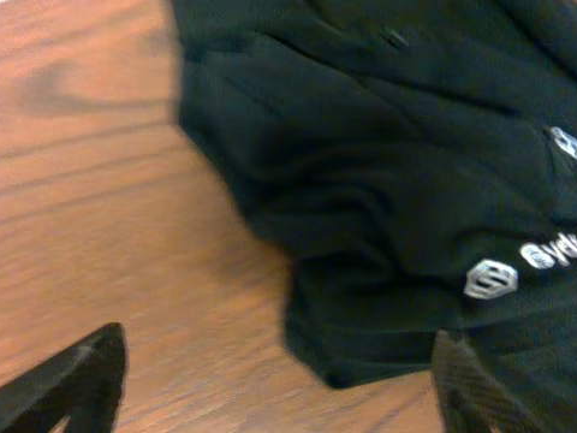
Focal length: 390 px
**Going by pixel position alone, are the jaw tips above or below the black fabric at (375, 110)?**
below

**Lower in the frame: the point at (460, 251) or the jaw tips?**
the jaw tips

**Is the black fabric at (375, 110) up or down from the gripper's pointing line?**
up

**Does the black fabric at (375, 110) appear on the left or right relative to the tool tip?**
right

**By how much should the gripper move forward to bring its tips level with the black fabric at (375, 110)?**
about 4.9 in

